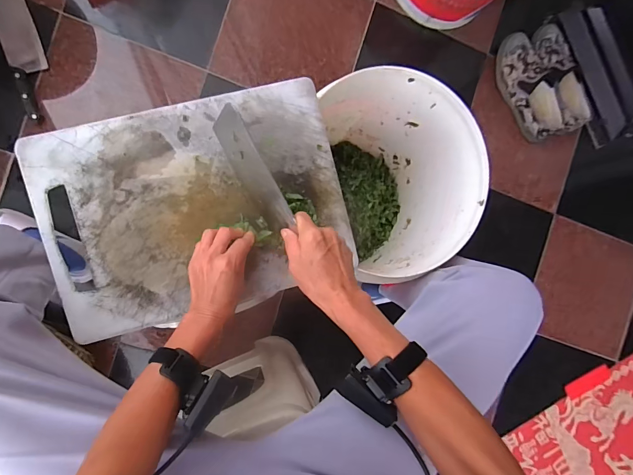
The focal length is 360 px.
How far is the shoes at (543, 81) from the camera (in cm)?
85.9
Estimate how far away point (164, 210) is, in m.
0.471
